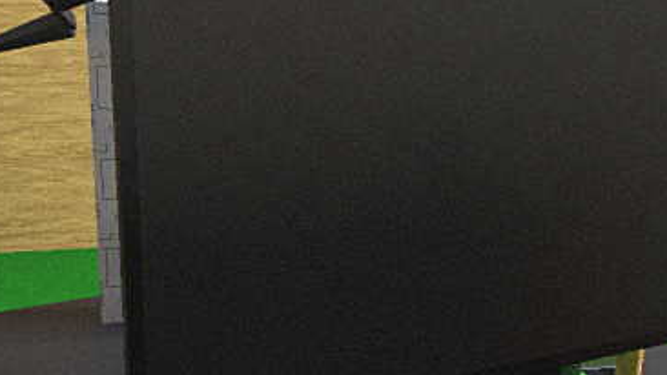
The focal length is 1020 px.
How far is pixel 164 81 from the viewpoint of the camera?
516 millimetres

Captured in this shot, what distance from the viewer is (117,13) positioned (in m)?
0.498

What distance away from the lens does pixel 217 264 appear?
21.68 inches

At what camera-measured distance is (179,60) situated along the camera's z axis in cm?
51.7

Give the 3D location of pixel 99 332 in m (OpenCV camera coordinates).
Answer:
(-0.233, 0.144, 1.012)

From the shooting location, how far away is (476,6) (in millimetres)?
593

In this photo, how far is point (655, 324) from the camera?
2.376 ft

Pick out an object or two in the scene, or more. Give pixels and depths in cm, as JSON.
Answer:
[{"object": "monitor", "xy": [463, 126], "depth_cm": 60.7}]

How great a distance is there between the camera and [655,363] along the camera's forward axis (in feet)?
3.136

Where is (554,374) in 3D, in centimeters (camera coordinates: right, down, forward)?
(15.5, 13.0, 70.2)

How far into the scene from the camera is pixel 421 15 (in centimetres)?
57.7
